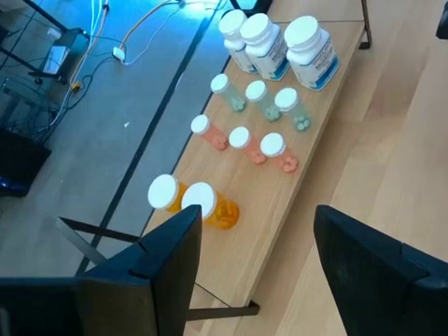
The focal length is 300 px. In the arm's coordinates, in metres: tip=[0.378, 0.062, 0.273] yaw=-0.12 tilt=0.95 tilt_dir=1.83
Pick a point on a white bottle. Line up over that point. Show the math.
White bottle: at (312, 55)
Going straight down, the gripper lands at: (357, 300)
Offset right in the image ≈ 0.014 m (as if seen from straight overhead; perspective puts the point's pixel left of the landing spot)
Offset up in the image ≈ 0.250 m
Image right, in the arm's axes = (cos(yaw), sin(yaw)) = (cos(-0.12), sin(-0.12)) = (0.993, -0.120)
Image up, in the arm's axes = (-sin(yaw), cos(yaw)) = (0.120, 0.993)
Move = offset right · image right + offset up · image up = 0.014 · (0.993, -0.120) + 0.250 · (0.120, 0.993) = (0.044, 0.247) m
Goal = tip + move = (0.378, 0.062) + (0.044, 0.247) = (0.422, 0.309) m
Distance to move = √(0.044² + 0.247²) = 0.251 m
Lined up to begin with (within 0.02 m)? 0.251 ≥ 0.02, so no
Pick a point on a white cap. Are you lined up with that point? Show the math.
White cap: at (200, 195)
Going straight down, the gripper lands at: (357, 300)
Offset right in the image ≈ -0.135 m
Offset up in the image ≈ 0.107 m
Image right, in the arm's axes = (cos(yaw), sin(yaw)) = (cos(-0.12), sin(-0.12)) = (0.993, -0.120)
Image up, in the arm's axes = (-sin(yaw), cos(yaw)) = (0.120, 0.993)
Move = offset right · image right + offset up · image up = -0.135 · (0.993, -0.120) + 0.107 · (0.120, 0.993) = (-0.121, 0.122) m
Goal = tip + move = (0.378, 0.062) + (-0.121, 0.122) = (0.257, 0.184) m
Distance to move = √((-0.121)² + 0.122²) = 0.172 m
Lined up (within 0.02 m)? 0.172 ≥ 0.02, so no
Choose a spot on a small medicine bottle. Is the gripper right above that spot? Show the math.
Small medicine bottle: at (220, 211)
Going straight down, the gripper lands at: (357, 300)
Offset right in the image ≈ -0.124 m
Offset up in the image ≈ 0.096 m
Image right, in the arm's axes = (cos(yaw), sin(yaw)) = (cos(-0.12), sin(-0.12)) = (0.993, -0.120)
Image up, in the arm's axes = (-sin(yaw), cos(yaw)) = (0.120, 0.993)
Move = offset right · image right + offset up · image up = -0.124 · (0.993, -0.120) + 0.096 · (0.120, 0.993) = (-0.112, 0.110) m
Goal = tip + move = (0.378, 0.062) + (-0.112, 0.110) = (0.266, 0.172) m
Distance to move = √((-0.112)² + 0.110²) = 0.157 m
Lined up (within 0.02 m)? 0.157 ≥ 0.02, so no
